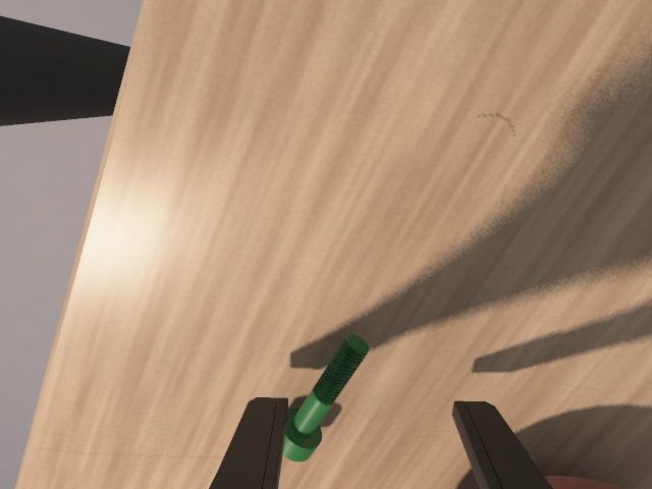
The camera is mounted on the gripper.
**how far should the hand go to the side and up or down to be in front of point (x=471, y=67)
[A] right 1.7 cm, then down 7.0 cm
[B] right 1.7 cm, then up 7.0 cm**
[B]

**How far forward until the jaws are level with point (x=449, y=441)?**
1.0 cm.

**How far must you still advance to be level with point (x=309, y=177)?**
1.1 cm.

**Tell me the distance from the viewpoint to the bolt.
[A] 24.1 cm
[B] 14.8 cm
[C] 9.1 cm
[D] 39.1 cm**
[C]

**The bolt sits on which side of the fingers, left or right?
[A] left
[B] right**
[A]

